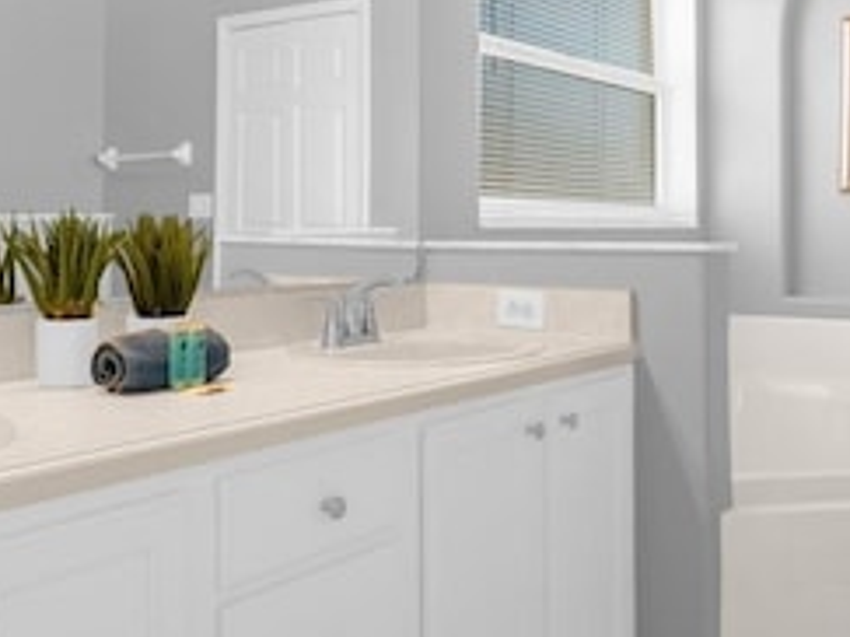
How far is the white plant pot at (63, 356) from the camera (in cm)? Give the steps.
Endpoints: (67, 319), (67, 387)
Actual size ≈ 10.0 cm
Apparent size = 387 - 319 = 68 px
Focal length ≈ 1100 px
Distance = focal length · actual size / apparent size = 1100 · 10.0 / 68 = 161.8 cm
